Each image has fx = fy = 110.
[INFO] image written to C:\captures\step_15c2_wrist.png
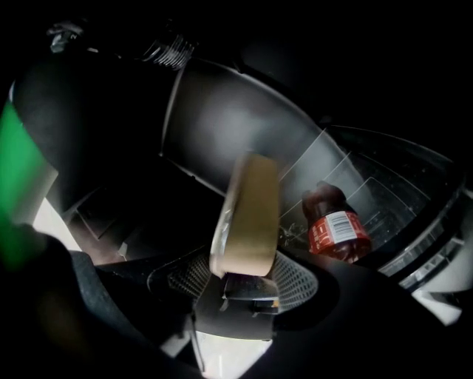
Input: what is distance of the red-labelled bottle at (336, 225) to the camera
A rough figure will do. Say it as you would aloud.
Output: Eighty-five millimetres.
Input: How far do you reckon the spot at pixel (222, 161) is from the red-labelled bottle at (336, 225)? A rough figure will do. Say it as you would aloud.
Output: Two hundred seventy-three millimetres.
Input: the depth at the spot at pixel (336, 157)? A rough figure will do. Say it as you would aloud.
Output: Two hundred four millimetres.
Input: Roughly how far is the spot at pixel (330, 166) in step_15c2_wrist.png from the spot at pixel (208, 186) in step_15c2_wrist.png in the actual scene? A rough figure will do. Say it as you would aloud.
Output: Three hundred forty millimetres.
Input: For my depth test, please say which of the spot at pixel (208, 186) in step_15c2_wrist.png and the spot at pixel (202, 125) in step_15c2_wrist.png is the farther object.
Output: The spot at pixel (208, 186) in step_15c2_wrist.png.
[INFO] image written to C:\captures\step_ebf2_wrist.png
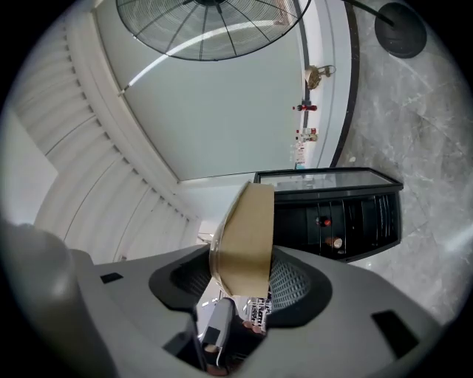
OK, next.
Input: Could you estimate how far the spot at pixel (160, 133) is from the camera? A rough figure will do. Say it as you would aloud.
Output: One thousand four hundred eleven millimetres.
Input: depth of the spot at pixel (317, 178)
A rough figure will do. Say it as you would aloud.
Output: Seven hundred twenty-four millimetres.
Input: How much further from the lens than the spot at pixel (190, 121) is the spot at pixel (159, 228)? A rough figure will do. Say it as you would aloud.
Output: Seven hundred fourteen millimetres.
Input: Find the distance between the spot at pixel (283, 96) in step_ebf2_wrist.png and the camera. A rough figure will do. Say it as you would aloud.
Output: Nine hundred fifty-four millimetres.
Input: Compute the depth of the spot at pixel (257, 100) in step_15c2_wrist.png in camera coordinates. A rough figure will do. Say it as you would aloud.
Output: One hundred ninety-three millimetres.
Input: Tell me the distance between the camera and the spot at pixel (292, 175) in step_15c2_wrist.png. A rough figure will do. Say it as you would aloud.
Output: Two hundred fifty-five millimetres.
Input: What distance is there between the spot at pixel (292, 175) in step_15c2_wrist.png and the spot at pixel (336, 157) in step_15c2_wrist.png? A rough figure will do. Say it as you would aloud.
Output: One hundred thirteen millimetres.
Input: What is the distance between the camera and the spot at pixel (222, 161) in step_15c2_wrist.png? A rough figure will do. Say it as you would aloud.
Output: Two hundred ninety-two millimetres.
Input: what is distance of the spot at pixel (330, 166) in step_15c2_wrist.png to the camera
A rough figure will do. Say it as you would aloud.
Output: Two hundred seventeen millimetres.
